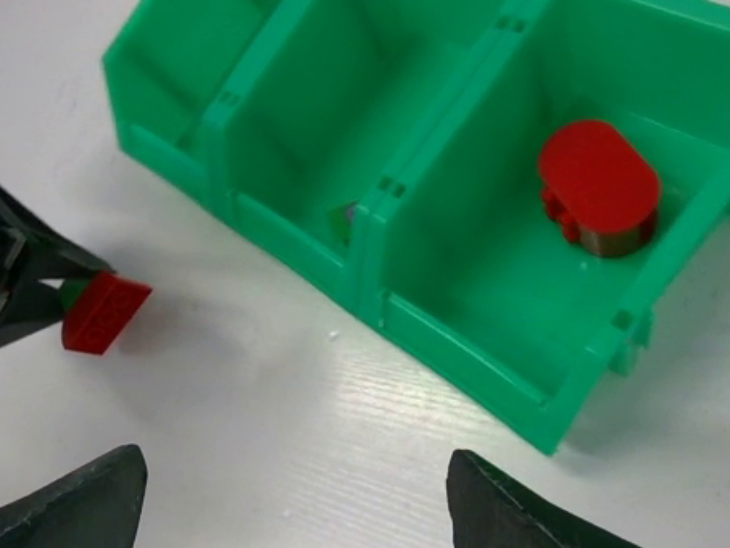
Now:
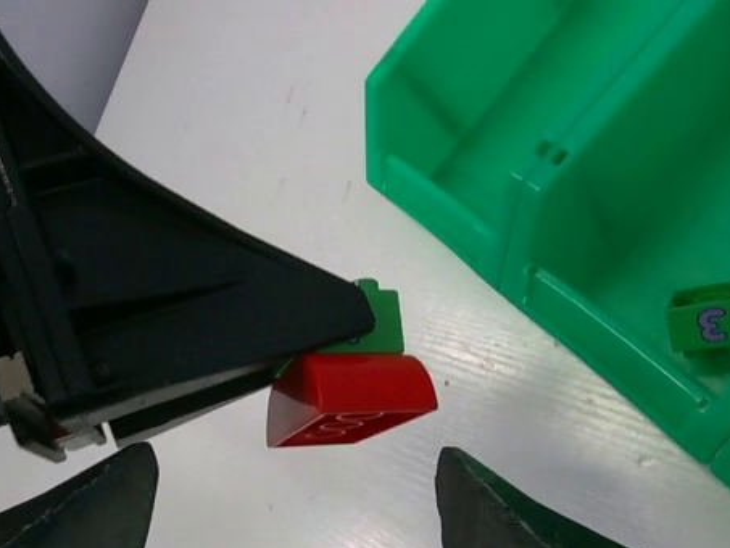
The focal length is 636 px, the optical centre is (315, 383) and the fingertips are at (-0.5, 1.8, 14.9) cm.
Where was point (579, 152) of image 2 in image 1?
[248, 95]
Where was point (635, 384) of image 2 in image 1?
[306, 266]
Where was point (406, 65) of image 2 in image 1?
[135, 49]
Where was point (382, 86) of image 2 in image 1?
[116, 65]
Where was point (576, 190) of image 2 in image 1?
[256, 129]
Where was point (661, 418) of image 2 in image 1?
[324, 287]
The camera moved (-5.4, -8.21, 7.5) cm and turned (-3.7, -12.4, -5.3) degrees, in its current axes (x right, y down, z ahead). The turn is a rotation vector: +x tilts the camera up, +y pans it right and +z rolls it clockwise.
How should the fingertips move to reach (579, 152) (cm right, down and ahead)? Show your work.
Match in image 1: (248, 95)
Lens distortion: small
Corrected for the turn = (248, 95) rotated by (3.7, 12.4, 5.3) degrees = (416, 43)
Parallax in x = 416 − 579 = -163 px
Pixels from centre = 416 − 315 = 101 px
Depth = (focal length × move right − pixels from centre × move ahead) / parallax = (636 × (-5.4) − 101 × 7.5) / (-163) = (-3434.4 − 757.5) / (-163) = -4191.9 / (-163) = 25.7 cm
Right of the camera = (x − centre x) × depth / focal length = (579 − 315) × 25.7 / 636 = 10.7 cm
Down from the camera = (y − centre y) × depth / focal length = (152 − 383) × 25.7 / 636 = -9.3 cm
Offset = (right, down, depth) − fingertips = (10.7, -9.3, 25.7) − (-0.5, 1.8, 14.9) = (11.2, -11.1, 10.8) cm
Would the fingertips close on that exact spot? no
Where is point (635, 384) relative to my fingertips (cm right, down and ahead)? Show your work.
Match in image 1: (306, 266)
Lens distortion: small
Corrected for the turn = (306, 266) rotated by (3.7, 12.4, 5.3) degrees = (460, 226)
Parallax in x = 460 − 635 = -175 px
Pixels from centre = 460 − 315 = 145 px
Depth = (focal length × move right − pixels from centre × move ahead) / parallax = (636 × (-5.4) − 145 × 7.5) / (-175) = (-3434.4 − 1087.5) / (-175) = -4521.9 / (-175) = 25.8 cm
Right of the camera = (x − centre x) × depth / focal length = (635 − 315) × 25.8 / 636 = 13.0 cm
Down from the camera = (y − centre y) × depth / focal length = (384 − 383) × 25.8 / 636 = 0.0 cm
Offset = (right, down, depth) − fingertips = (13.0, 0.0, 25.8) − (-0.5, 1.8, 14.9) = (13.5, -1.8, 10.9) cm
Would the fingertips close on that exact spot? no
